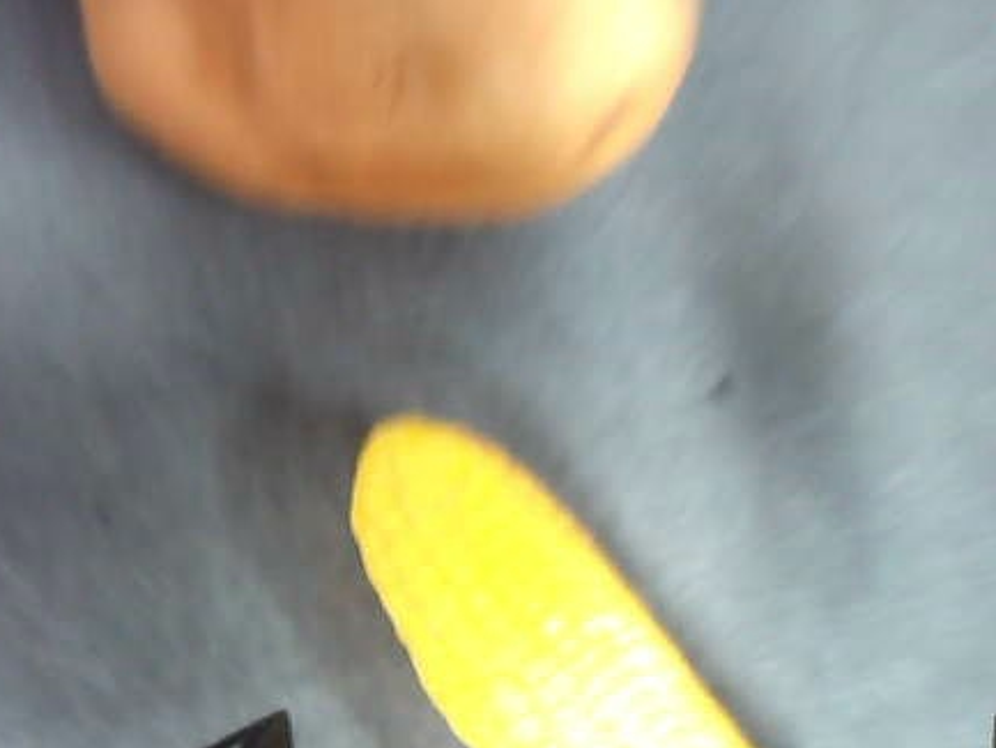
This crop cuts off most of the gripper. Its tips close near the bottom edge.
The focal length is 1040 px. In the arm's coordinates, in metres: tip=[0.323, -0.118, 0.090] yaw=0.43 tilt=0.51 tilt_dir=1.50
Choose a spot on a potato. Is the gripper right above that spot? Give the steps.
Potato: at (387, 81)
Going straight down, the gripper lands at: (587, 715)
Gap right in the picture: about -0.034 m
Gap up in the picture: about 0.095 m
Picture right, in the arm's axes = (cos(yaw), sin(yaw)) = (cos(0.43), sin(0.43)) = (0.909, 0.417)
Picture up, in the arm's axes = (-sin(yaw), cos(yaw)) = (-0.417, 0.909)
Move = gap right * picture right + gap up * picture up = -0.034 * (0.909, 0.417) + 0.095 * (-0.417, 0.909) = (-0.071, 0.072) m
Target = tip + move = (0.323, -0.118) + (-0.071, 0.072) = (0.252, -0.046) m
Distance to move = sqrt((-0.071)^2 + 0.072^2) = 0.101 m
Lined up (within 0.02 m)? 0.101 >= 0.02, so no
